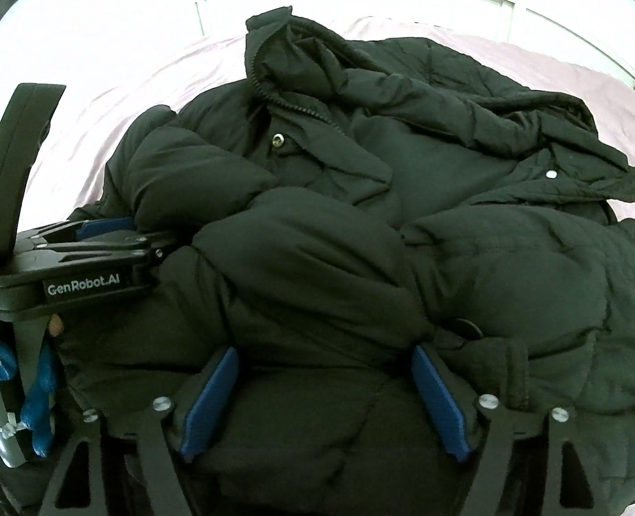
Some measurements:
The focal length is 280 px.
Prompt: How much farther from the viewer is the spot at (200, 139) than the spot at (486, 398)? In mm, please. Answer in JSON.
Response: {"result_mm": 119}

Prompt: please estimate depth for the spot at (552, 373)
In mm, please. Answer in JSON.
Response: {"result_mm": 81}

Prompt: Compute the depth of the spot at (195, 213) in camera coordinates. In mm, please. Answer in JSON.
Response: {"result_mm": 152}

Prompt: The spot at (208, 80) closer than the spot at (351, 217)? Answer in JSON.
Response: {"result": false}

Prompt: What distance separates the spot at (351, 217) from the spot at (200, 139)? In mm, please. Answer in JSON.
Response: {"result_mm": 143}

Prompt: what is distance between the spot at (203, 361) and the spot at (208, 80)
In mm, please. Answer in JSON.
Response: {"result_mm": 495}

